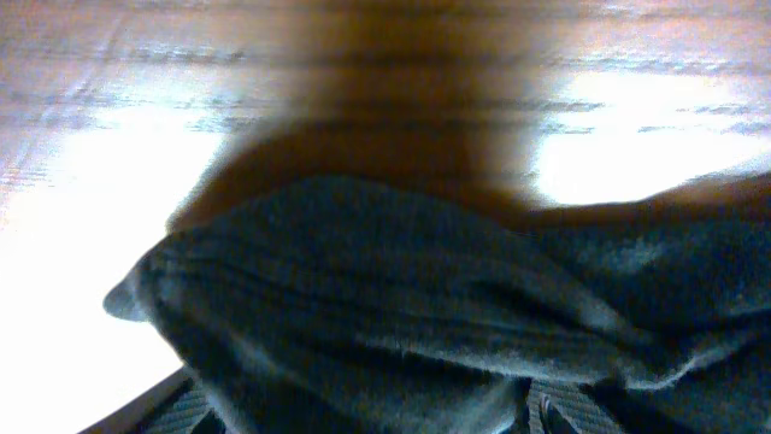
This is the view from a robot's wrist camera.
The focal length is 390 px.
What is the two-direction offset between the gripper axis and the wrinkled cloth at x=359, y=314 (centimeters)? left: 0.4, then up: 2.2
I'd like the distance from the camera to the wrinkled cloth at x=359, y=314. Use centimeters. 7.6
